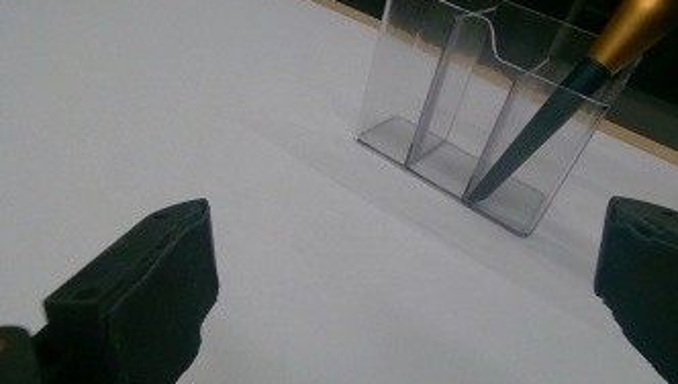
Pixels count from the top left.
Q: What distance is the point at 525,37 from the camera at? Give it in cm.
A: 25.7
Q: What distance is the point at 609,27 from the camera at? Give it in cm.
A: 21.5
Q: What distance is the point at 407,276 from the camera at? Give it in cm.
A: 20.8
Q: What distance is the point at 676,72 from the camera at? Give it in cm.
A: 152.8
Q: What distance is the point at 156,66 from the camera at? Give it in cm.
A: 32.1
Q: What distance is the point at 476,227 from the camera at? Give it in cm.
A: 24.7
